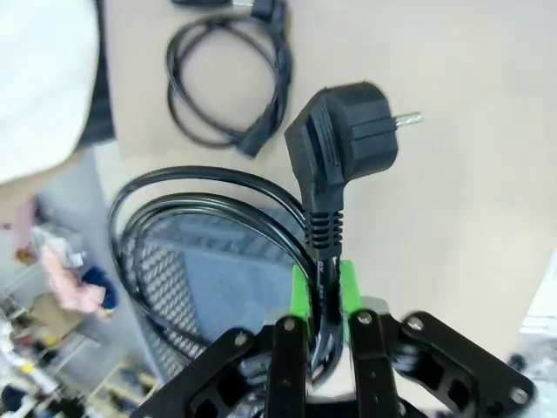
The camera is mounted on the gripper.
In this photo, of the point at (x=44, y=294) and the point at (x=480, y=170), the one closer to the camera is the point at (x=480, y=170).
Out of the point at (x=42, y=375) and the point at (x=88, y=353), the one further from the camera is the point at (x=88, y=353).
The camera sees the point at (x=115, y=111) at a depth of 39.1 cm.
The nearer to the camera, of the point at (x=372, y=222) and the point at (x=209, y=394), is the point at (x=209, y=394).
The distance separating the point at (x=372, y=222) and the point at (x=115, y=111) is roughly 37.4 cm.
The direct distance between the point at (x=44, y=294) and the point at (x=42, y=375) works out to 80.8 cm.
